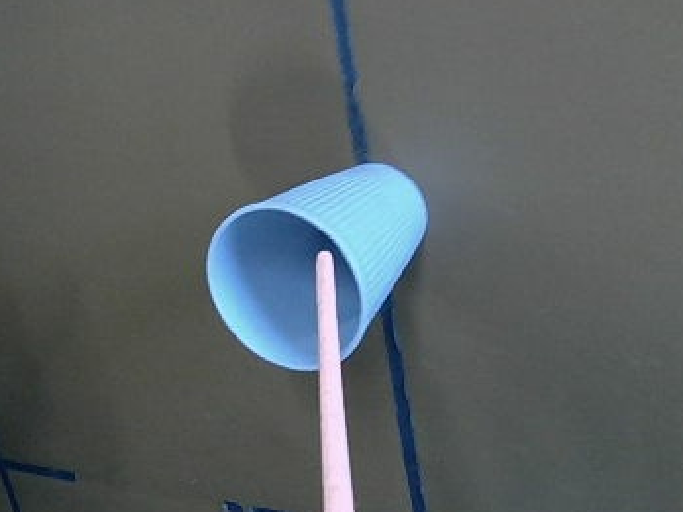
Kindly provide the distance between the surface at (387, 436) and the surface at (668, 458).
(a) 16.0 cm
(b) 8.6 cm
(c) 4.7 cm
a
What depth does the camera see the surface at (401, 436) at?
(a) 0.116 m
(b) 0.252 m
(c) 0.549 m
c
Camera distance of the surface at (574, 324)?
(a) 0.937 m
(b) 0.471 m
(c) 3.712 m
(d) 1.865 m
b
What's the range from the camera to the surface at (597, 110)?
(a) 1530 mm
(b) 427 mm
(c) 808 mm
b
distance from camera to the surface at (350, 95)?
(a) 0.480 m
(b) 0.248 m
a
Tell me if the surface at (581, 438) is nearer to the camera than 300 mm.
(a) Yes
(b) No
b
